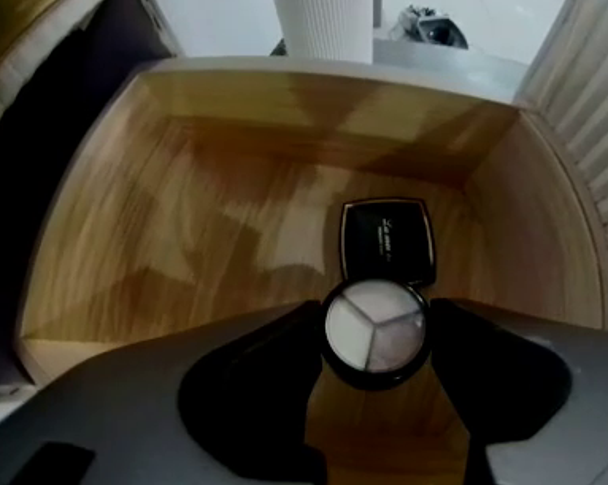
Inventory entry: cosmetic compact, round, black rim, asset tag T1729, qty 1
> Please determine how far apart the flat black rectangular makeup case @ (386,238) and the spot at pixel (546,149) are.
about 12.1 centimetres
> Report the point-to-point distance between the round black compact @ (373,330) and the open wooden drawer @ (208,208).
about 18.3 centimetres
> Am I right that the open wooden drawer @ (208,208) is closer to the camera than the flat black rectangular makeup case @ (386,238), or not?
no
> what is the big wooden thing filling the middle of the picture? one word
Drawer
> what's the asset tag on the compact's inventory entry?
T1729
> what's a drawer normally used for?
It's used for storing things inside furniture.
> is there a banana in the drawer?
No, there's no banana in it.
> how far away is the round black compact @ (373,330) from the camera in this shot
about 9.8 centimetres
